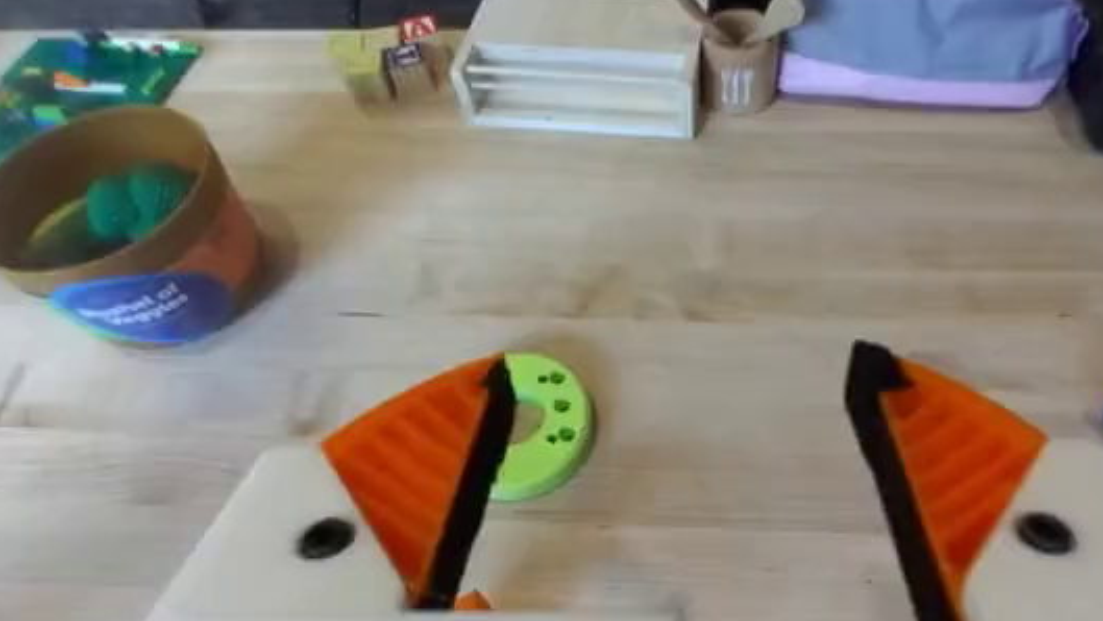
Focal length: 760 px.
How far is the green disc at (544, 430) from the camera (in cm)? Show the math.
Physical span ≈ 8.1 cm
Endpoints: (537, 496), (553, 361)
Span in the image = √((553 − 537)² + (496 − 361)²) = 136 px
Distance from the camera = focal length × physical span ÷ span in the image = 760 × 8.1 ÷ 136 = 45.3 cm
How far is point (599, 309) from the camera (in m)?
0.508
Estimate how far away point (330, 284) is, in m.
0.530
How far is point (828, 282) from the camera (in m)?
0.512
